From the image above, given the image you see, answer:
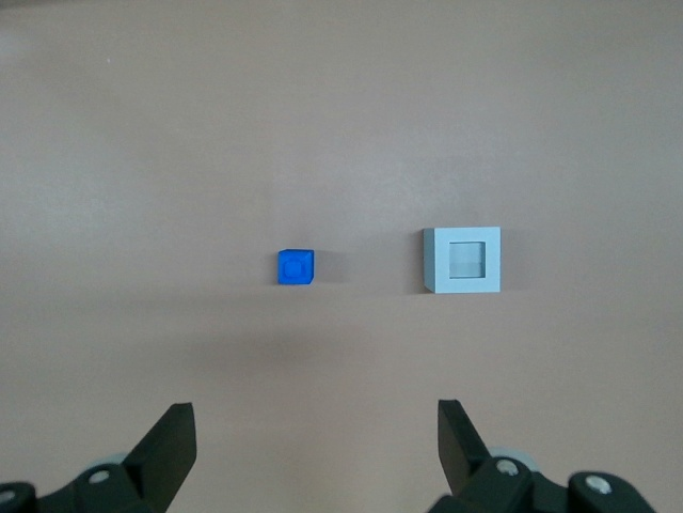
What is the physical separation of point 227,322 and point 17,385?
1.170ft

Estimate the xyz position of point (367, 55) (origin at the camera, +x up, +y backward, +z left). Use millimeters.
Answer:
(307, -622, -32)

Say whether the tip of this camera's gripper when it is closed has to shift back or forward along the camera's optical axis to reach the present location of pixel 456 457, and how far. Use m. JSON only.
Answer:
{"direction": "back", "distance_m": 0.040}

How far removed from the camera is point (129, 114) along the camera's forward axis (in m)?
0.626

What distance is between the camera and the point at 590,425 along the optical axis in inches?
26.13

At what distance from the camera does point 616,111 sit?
62.9 cm

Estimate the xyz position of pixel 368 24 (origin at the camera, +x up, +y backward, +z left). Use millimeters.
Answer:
(353, -618, -34)

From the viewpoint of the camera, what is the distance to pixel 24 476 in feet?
2.183

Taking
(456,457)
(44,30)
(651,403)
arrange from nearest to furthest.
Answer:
(456,457)
(44,30)
(651,403)

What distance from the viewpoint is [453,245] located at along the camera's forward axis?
1.872 ft

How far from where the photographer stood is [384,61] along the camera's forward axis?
62.2 centimetres

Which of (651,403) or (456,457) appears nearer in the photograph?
(456,457)

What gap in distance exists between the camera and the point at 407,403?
660 millimetres

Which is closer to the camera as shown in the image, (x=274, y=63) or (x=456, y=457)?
(x=456, y=457)

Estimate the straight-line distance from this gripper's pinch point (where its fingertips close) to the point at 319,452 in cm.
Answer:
57.5

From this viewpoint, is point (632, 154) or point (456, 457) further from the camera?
point (632, 154)

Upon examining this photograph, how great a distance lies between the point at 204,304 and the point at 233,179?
201 millimetres

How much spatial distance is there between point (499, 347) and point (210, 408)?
0.474m

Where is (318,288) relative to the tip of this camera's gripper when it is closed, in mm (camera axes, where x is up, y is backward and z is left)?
(5, -491, 34)

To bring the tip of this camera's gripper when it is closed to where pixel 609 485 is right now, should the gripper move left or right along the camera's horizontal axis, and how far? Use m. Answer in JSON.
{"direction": "right", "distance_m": 0.065}

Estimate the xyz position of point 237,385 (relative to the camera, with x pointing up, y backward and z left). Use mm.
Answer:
(-205, -656, 174)

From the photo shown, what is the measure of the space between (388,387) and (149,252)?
1.422ft

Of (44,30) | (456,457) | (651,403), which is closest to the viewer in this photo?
(456,457)

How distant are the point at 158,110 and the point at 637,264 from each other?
786mm

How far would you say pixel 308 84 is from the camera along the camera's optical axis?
624mm

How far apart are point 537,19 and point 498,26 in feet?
0.194

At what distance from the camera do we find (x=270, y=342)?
652mm
